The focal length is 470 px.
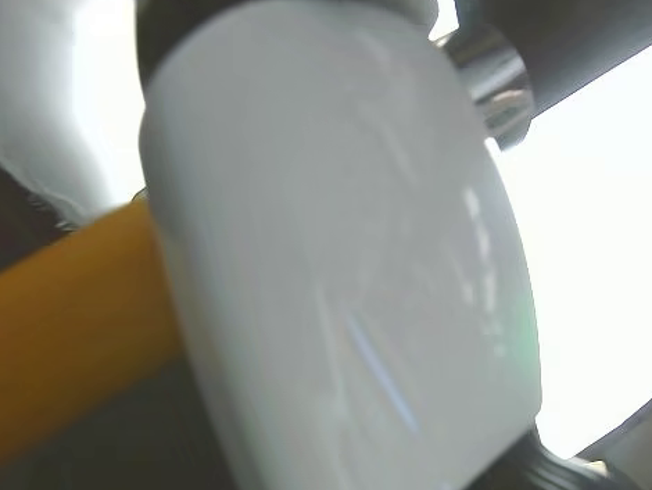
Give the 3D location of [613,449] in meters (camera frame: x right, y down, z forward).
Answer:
(1.083, 0.759, 1.553)

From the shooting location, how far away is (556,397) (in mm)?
523

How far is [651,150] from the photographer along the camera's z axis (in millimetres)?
392

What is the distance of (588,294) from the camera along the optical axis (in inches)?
17.95

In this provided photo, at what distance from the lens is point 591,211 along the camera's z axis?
403 mm

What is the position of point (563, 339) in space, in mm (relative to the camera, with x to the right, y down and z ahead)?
(260, 102, 477)

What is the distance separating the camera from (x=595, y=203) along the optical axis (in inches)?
15.76

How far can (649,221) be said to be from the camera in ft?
1.432

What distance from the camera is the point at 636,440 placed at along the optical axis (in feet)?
5.055

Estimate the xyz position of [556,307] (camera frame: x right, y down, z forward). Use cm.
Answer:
(23.5, 6.2, 44.8)

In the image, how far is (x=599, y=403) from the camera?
0.567 metres

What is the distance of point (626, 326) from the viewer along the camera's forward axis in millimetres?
505
